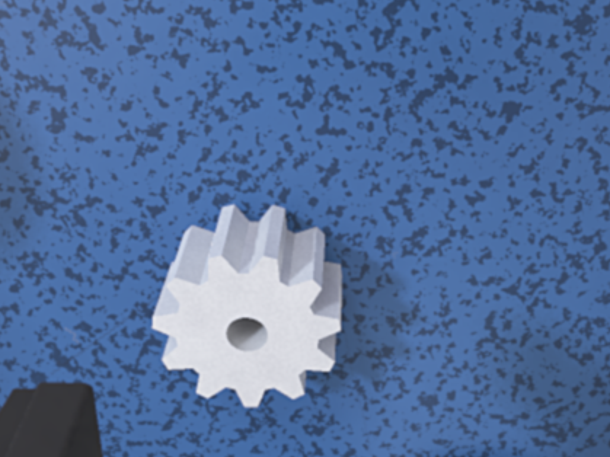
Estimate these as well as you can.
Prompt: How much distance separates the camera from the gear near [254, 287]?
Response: The gear near [254, 287] has a depth from the camera of 0.180 m.

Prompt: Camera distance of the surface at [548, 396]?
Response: The depth of the surface at [548, 396] is 0.218 m.

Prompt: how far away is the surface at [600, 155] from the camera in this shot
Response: The distance between the camera and the surface at [600, 155] comes out to 0.186 m.

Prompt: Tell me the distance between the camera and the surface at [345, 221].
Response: The depth of the surface at [345, 221] is 0.197 m.

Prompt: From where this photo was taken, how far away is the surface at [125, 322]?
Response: Judging by eye, the surface at [125, 322] is 0.213 m from the camera.

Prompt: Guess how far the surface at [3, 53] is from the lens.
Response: The surface at [3, 53] appears at a camera distance of 0.182 m.

